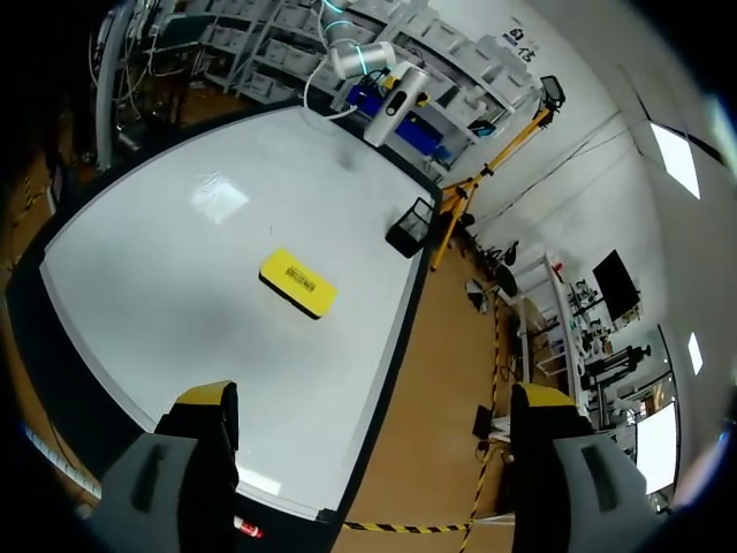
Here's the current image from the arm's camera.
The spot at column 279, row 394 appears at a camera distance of 26 cm.
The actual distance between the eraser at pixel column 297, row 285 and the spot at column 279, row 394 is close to 15 cm.
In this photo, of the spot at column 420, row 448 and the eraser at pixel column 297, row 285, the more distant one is the spot at column 420, row 448.
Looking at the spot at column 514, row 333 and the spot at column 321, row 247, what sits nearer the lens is the spot at column 321, row 247.
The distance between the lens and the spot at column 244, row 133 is 44 cm.
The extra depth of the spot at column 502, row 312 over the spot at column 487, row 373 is 64 cm.
